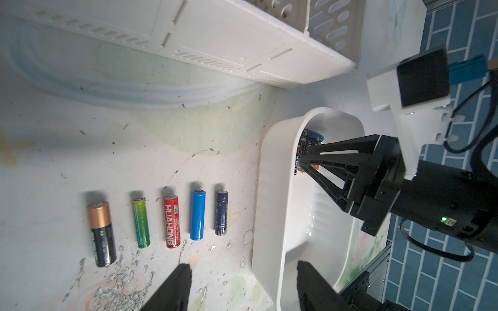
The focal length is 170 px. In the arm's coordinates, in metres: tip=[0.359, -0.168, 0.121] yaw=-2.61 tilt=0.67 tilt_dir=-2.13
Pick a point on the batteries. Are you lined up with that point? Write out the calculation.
Batteries: pixel (171, 221)
Going straight down, the gripper lands at: (184, 200)
Gap right in the picture: about -0.017 m
Gap up in the picture: about -0.012 m
Picture right, in the arm's axes = (cos(yaw), sin(yaw)) = (cos(-2.61), sin(-2.61)) = (-0.862, -0.507)
Picture up, in the arm's axes = (-sin(yaw), cos(yaw)) = (0.507, -0.862)
Move = gap right * picture right + gap up * picture up = -0.017 * (-0.862, -0.507) + (-0.012) * (0.507, -0.862) = (0.009, 0.019) m
New position = tip + move = (0.359, -0.168) + (0.009, 0.019) = (0.368, -0.149) m
Length of the move = sqrt(0.009^2 + 0.019^2) = 0.021 m
Lined up (within 0.02 m)? 0.021 >= 0.02, so no
